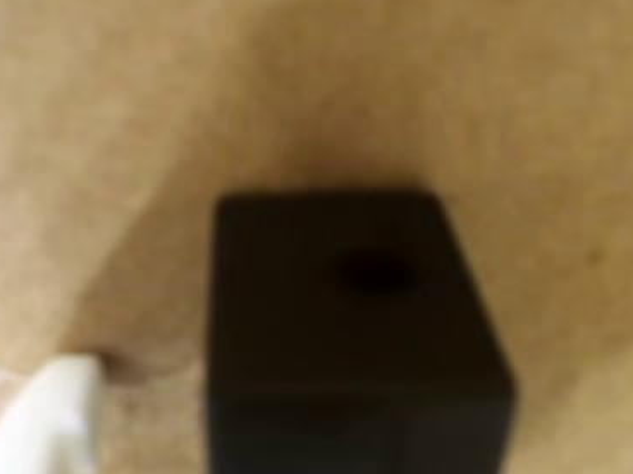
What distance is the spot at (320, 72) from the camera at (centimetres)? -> 7.2 cm
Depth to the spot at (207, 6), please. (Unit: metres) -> 0.069 m
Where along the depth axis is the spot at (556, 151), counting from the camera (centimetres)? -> 7.7 cm
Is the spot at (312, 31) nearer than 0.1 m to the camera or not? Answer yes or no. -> Yes
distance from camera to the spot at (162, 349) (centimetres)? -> 8.4 cm
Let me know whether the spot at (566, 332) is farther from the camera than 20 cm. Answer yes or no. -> No
